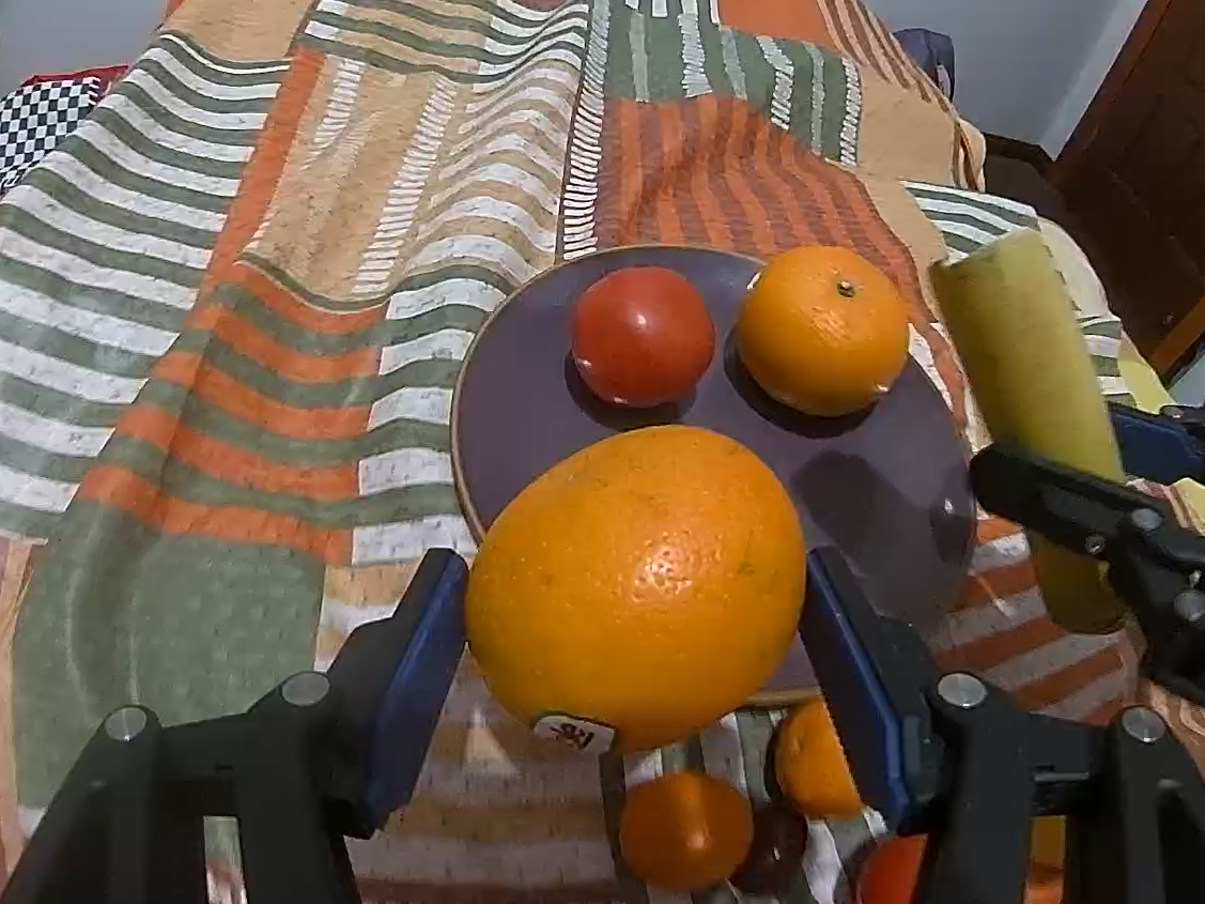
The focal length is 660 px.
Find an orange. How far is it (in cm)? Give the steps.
Position in the image: (822, 326)
Edges: (754, 283), (894, 381)
Apparent size = sqrt((894 - 754)^2 + (381 - 283)^2) = 171 px
Actual size: about 6.3 cm
Depth = focal length * actual size / apparent size = 660 * 6.3 / 171 = 24.3 cm
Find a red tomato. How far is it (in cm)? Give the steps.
Position in the image: (644, 341)
Edges: (571, 336), (714, 336)
Apparent size = 714 - 571 = 143 px
Actual size: about 4.8 cm
Depth = focal length * actual size / apparent size = 660 * 4.8 / 143 = 22.2 cm
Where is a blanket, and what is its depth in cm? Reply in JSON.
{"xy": [144, 452], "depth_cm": 16.5}
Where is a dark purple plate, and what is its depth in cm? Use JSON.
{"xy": [876, 480], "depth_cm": 23.7}
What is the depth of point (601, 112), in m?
0.355
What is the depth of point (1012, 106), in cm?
170.0
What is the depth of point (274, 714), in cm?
6.4
